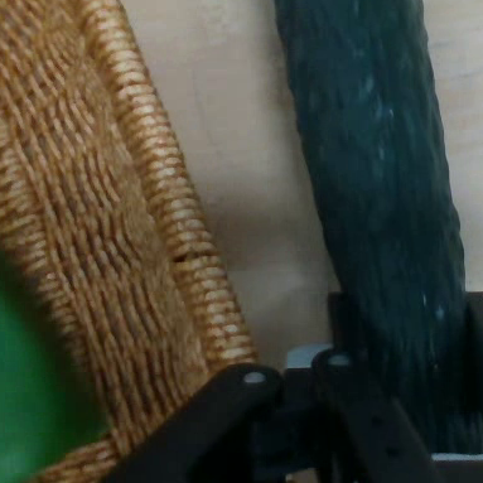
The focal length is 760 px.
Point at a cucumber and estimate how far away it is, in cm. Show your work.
Pixel: (376, 175)
Opposite edges: (318, 211), (449, 184)
Size in the image = √((449 - 318)² + (211 - 184)²) = 134 px
True size ≈ 3.1 cm
Depth = focal length · true size / size in the image = 760 · 3.1 / 134 = 17.6 cm
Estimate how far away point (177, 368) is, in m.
0.216
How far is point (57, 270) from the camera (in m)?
0.226
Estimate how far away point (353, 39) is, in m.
0.172
